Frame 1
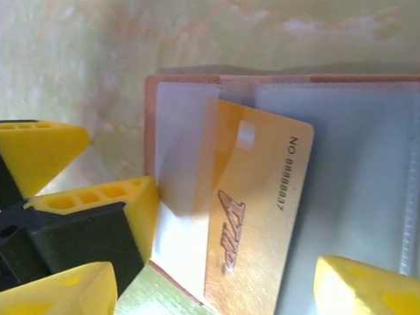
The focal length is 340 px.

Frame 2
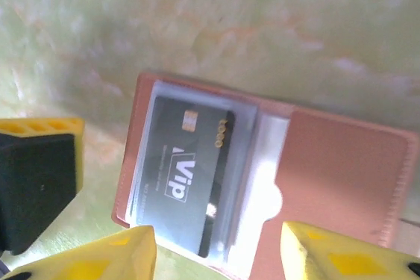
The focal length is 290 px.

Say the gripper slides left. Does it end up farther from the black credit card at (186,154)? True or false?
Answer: False
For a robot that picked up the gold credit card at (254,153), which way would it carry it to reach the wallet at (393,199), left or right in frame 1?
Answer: right
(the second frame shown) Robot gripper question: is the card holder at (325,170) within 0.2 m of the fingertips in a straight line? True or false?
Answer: True
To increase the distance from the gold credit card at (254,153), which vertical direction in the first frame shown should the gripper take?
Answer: down
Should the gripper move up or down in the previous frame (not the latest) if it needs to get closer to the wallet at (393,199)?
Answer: up
